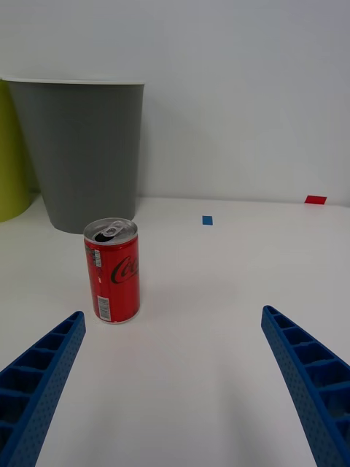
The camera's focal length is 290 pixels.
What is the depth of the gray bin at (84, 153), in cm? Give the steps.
Actual size ≈ 23.0 cm
Edges: (69, 231), (74, 81)
Apparent size = √((74 - 69)² + (231 - 81)²) = 150 px
Depth = focal length × actual size / apparent size = 290 × 23.0 / 150 = 44.5 cm
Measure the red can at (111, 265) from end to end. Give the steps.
Actual size ≈ 11.1 cm
Edges: (110, 218), (114, 322)
Apparent size = √((114 - 110)² + (322 - 218)²) = 104 px
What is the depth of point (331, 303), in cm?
35.4
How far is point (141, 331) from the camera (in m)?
0.30
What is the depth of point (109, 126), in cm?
40.4
